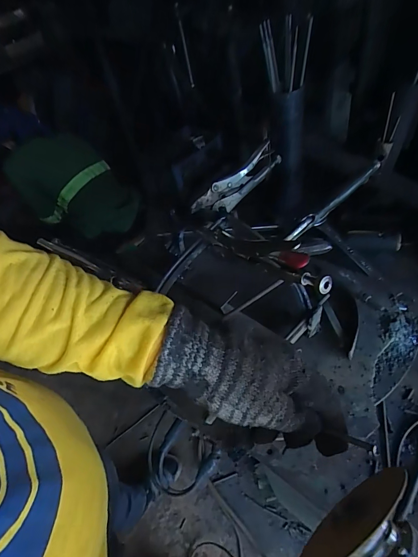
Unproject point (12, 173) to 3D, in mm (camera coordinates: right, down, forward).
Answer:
(-842, -449, 1495)

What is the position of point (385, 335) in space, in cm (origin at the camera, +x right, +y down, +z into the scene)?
(20.8, 6.8, 41.1)

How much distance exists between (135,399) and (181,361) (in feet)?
3.719

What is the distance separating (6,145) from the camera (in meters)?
1.476

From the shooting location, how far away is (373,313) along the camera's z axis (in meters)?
0.438

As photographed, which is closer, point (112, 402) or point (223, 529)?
point (223, 529)

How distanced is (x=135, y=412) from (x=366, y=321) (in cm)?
106.6

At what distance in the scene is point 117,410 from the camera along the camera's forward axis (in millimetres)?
1285

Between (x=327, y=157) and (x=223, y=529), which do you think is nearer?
(x=327, y=157)

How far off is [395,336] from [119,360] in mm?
320

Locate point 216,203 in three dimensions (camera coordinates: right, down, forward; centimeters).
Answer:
(1.0, -10.1, 47.1)

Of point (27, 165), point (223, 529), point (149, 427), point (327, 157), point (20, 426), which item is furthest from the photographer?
point (27, 165)

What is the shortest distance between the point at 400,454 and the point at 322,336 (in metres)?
0.349

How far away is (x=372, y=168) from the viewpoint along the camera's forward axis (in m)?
0.443

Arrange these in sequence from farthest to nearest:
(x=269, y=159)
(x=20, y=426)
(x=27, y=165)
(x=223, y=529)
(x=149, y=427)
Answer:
1. (x=27, y=165)
2. (x=149, y=427)
3. (x=223, y=529)
4. (x=269, y=159)
5. (x=20, y=426)

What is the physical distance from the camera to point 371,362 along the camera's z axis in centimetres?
39.2

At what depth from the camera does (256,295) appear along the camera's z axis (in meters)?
0.383

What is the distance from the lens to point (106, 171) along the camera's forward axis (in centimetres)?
154.1

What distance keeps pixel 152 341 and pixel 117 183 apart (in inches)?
56.99

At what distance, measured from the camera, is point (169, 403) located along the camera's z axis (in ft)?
1.391

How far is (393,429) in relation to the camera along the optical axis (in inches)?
24.83

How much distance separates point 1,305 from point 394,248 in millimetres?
499

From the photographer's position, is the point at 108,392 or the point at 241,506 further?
the point at 108,392
